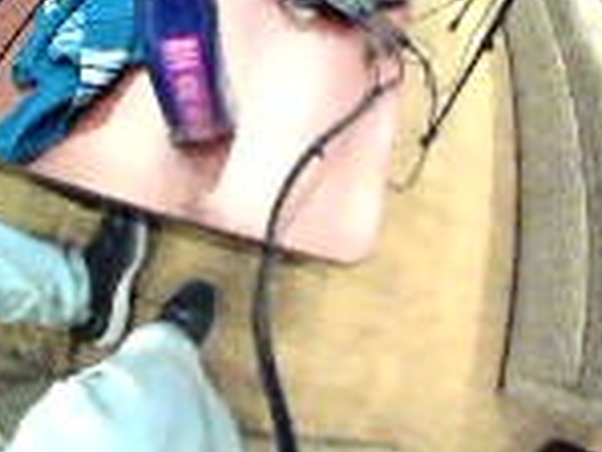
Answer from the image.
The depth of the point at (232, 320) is 76.6 cm.
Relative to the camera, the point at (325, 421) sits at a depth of 72.3 cm.
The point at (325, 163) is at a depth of 36.5 cm.
